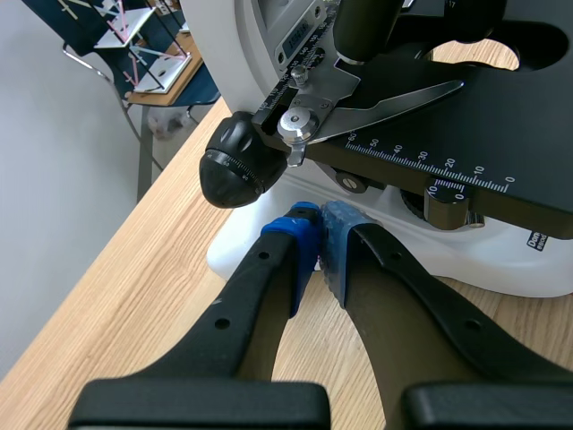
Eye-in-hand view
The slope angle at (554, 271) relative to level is 60 degrees.
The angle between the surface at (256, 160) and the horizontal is 69 degrees.
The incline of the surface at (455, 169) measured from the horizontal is 2 degrees.
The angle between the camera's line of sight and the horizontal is 55 degrees.
